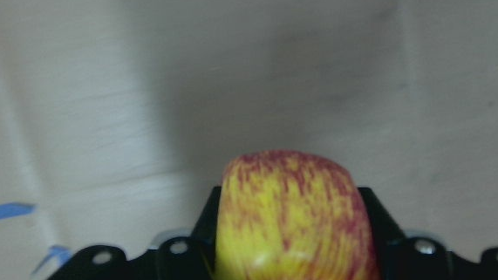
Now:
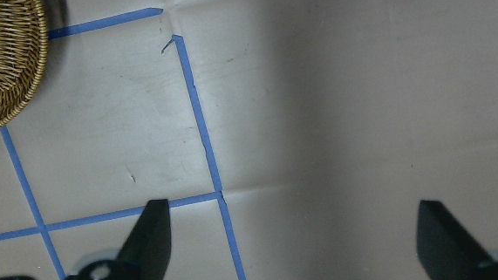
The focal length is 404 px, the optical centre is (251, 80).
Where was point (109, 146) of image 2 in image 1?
out of view
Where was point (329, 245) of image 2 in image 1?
out of view
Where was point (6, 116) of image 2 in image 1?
out of view
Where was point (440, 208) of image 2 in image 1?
on the gripper
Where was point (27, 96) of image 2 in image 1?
out of view
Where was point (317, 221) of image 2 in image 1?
out of view
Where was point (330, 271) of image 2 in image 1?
out of view
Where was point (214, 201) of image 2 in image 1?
out of view
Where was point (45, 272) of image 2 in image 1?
out of view
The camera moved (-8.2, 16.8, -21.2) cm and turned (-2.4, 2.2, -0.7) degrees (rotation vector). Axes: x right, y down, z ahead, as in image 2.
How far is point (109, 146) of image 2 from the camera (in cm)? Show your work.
Match in image 1: out of view, so can't triangulate
Estimated depth ≈ 49.3 cm
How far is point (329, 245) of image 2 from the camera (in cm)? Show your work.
Match in image 1: out of view, so can't triangulate
Estimated depth ≈ 52.3 cm
